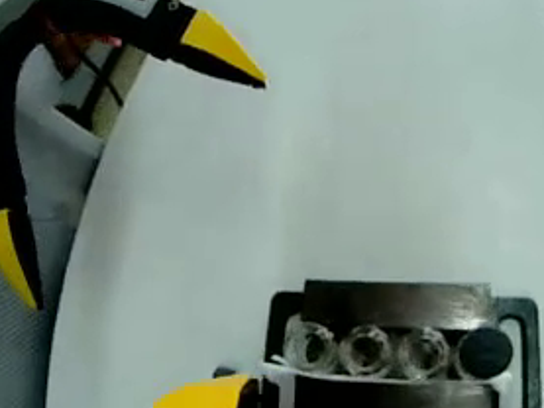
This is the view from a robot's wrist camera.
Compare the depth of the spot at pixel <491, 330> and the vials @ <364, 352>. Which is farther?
the vials @ <364, 352>
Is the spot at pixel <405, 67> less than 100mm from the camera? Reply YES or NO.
NO
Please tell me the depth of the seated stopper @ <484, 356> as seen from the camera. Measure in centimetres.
12.4cm
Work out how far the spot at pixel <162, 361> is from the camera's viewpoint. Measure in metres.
0.236m
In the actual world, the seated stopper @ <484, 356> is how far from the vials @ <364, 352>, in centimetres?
4.8cm
